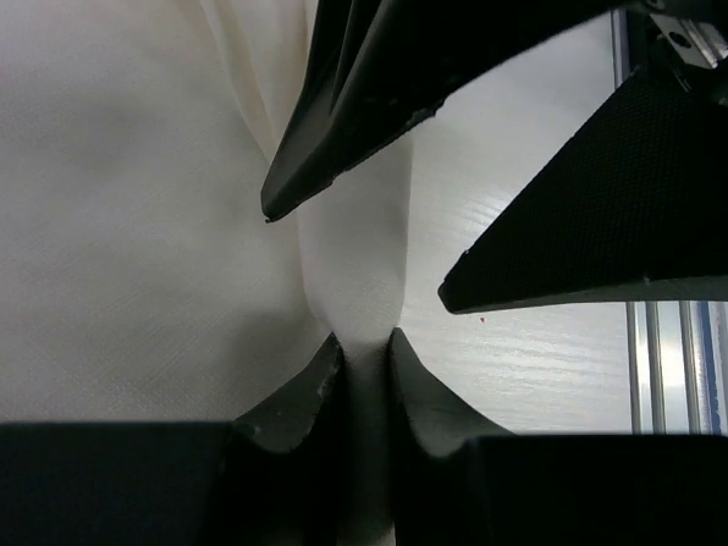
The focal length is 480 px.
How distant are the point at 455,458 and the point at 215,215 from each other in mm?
122

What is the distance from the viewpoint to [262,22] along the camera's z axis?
6.30 inches

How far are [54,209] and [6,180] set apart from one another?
12mm

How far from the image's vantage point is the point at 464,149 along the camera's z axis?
0.663ft

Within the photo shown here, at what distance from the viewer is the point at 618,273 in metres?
0.101

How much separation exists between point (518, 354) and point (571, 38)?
181 millimetres

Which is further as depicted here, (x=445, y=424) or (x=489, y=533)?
(x=445, y=424)

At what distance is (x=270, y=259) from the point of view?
0.494 ft

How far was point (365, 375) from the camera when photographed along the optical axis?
0.128 metres

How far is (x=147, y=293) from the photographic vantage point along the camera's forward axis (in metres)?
0.132

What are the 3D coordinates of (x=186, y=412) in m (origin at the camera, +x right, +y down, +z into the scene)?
(-0.049, 0.038, 0.130)

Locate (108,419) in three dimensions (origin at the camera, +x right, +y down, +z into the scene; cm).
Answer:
(-6.5, 3.7, 12.1)

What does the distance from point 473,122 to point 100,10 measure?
0.142 meters

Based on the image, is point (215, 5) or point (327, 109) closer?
point (327, 109)

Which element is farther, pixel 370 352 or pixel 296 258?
pixel 296 258

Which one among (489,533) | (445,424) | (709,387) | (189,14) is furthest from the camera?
(709,387)

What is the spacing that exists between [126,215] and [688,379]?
10.49 inches

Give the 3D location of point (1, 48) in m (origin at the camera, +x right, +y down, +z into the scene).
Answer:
(-0.095, -0.059, 0.127)

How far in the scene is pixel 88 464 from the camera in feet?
0.110

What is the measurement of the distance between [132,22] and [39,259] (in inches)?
3.03

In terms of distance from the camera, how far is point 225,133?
0.498ft

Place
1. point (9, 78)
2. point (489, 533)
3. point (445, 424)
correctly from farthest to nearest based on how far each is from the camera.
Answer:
1. point (9, 78)
2. point (445, 424)
3. point (489, 533)

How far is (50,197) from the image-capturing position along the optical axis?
12.5 cm
